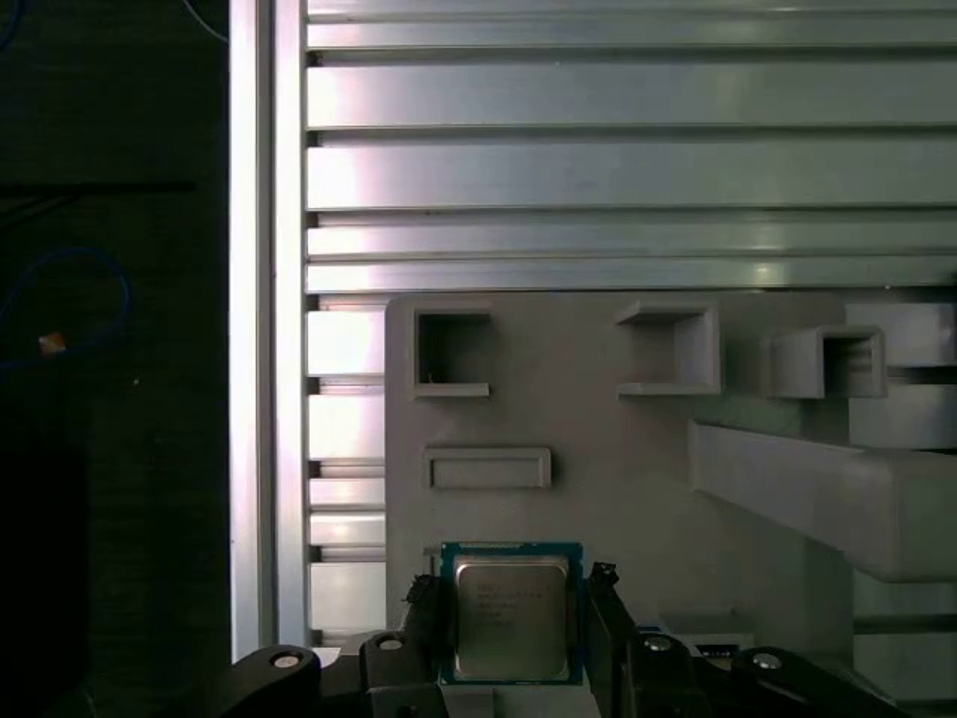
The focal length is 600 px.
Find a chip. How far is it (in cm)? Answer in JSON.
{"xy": [513, 590], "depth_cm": 15.1}
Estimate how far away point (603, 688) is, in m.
0.12
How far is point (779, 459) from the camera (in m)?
0.19
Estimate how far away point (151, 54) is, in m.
1.16
